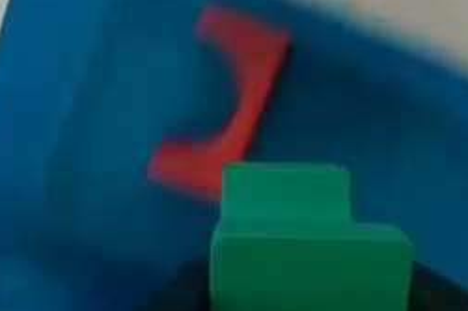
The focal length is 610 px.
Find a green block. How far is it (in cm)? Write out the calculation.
Location: (306, 297)
Edge pixels: (210, 290), (408, 293)
Span in pixels = sqrt((408 - 210)^2 + (293 - 290)^2) = 198 px
Physical span: about 2.9 cm
Depth = focal length * physical span / span in pixels = 610 * 2.9 / 198 = 8.9 cm
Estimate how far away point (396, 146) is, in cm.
20.4
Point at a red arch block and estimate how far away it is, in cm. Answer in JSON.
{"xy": [248, 97], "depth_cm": 18.8}
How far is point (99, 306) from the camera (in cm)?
20.4
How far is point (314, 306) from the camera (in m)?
0.09
